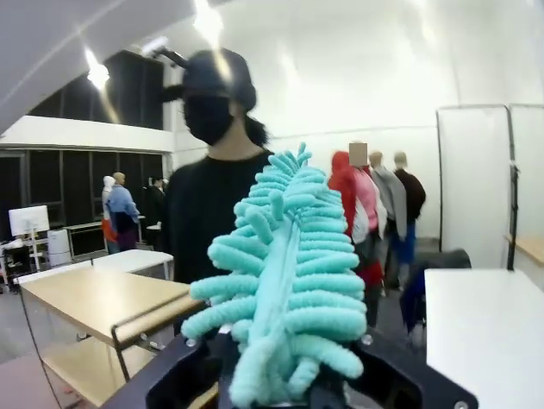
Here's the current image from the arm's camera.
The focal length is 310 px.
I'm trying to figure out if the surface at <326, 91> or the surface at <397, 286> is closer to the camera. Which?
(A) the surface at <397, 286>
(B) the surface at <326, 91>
(A) the surface at <397, 286>
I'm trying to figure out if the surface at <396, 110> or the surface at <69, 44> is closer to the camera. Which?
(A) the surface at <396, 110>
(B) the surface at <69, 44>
(B) the surface at <69, 44>
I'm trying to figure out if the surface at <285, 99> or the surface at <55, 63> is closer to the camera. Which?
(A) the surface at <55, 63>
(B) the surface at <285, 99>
(A) the surface at <55, 63>
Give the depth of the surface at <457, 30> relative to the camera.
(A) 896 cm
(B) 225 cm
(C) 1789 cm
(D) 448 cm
(D) 448 cm
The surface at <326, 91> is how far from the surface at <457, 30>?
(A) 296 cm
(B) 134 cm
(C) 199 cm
(A) 296 cm
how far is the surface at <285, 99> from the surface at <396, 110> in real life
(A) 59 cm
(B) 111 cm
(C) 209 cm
(C) 209 cm
